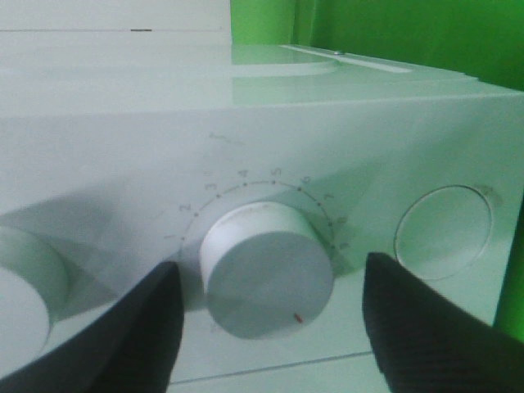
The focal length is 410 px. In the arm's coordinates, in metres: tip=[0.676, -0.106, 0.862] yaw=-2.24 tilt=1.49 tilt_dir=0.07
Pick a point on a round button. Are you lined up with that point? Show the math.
Round button: pixel (444, 232)
Going straight down, the gripper lands at: (262, 288)
Offset right in the picture ≈ 0.003 m
Offset up in the picture ≈ 0.019 m
Picture right, in the arm's axes = (cos(yaw), sin(yaw)) = (cos(-2.24), sin(-2.24)) = (-0.620, -0.784)
Picture up, in the arm's axes = (-sin(yaw), cos(yaw)) = (0.784, -0.620)
Move = offset right · picture right + offset up · picture up = 0.003 · (-0.620, -0.784) + 0.019 · (0.784, -0.620) = (0.013, -0.014) m
New position = tip + move = (0.676, -0.106) + (0.013, -0.014) = (0.689, -0.120) m
Distance to move = √(0.013² + (-0.014)²) = 0.019 m
Lined up (within 0.02 m)? 0.019 < 0.02, so yes
